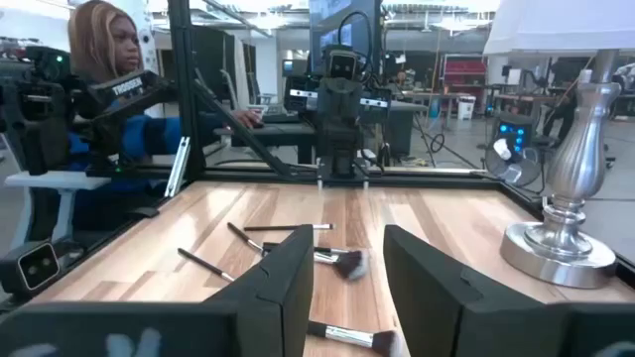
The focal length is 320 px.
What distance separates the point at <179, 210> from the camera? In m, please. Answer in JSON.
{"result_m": 0.600}
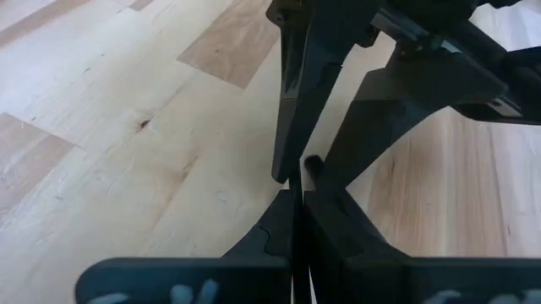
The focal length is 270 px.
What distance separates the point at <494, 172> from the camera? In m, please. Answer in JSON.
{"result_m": 0.167}
